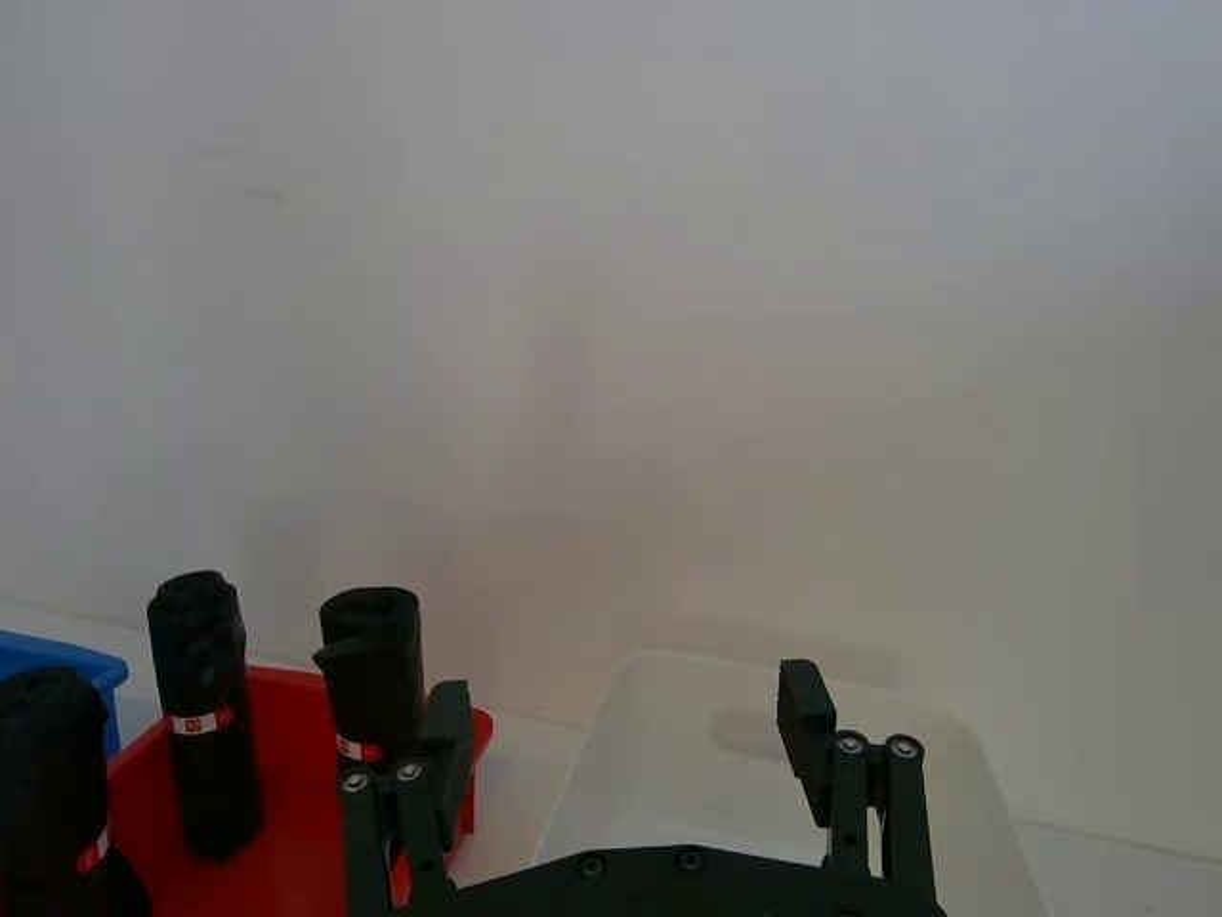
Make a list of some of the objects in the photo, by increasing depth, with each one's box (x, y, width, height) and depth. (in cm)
- rolled black fabric: [0, 667, 149, 250], 29.0 cm
- rolled black fabric: [313, 586, 113, 186], 35.3 cm
- rolled black fabric: [147, 571, 116, 289], 36.6 cm
- red plastic bin: [109, 667, 239, 250], 41.1 cm
- white plastic bin: [537, 653, 511, 264], 44.1 cm
- blue plastic bin: [0, 630, 128, 128], 44.3 cm

